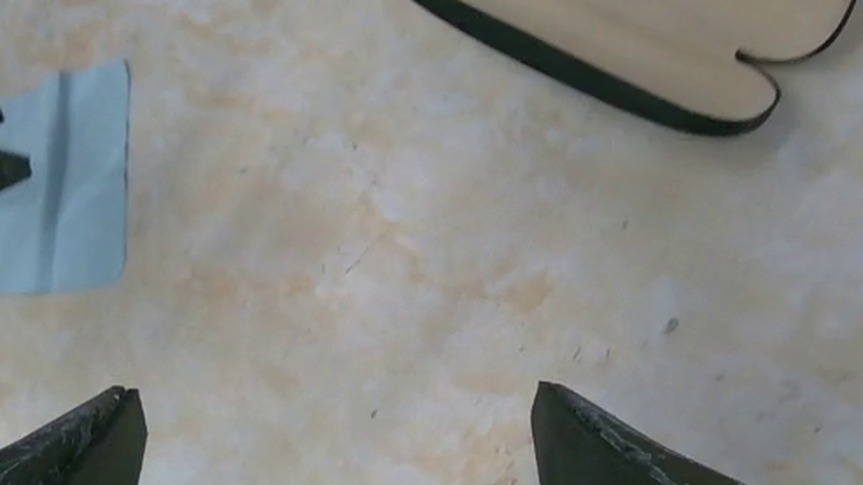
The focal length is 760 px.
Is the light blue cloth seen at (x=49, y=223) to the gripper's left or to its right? Left!
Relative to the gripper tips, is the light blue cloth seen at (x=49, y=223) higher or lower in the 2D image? Higher
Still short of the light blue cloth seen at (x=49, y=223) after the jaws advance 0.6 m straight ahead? Nope
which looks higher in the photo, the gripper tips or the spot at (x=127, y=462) The gripper tips
